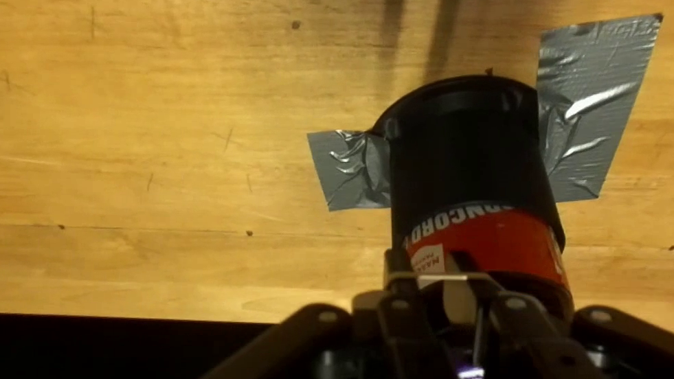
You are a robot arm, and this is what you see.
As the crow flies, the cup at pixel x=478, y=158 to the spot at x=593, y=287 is 24 cm.
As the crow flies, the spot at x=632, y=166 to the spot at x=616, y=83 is 7 cm.
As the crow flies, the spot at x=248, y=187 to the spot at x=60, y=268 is 20 cm.
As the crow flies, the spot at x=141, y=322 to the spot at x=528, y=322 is 70 cm.
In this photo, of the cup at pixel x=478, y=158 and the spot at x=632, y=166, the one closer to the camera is the cup at pixel x=478, y=158.
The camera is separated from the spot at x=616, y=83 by 24 cm.
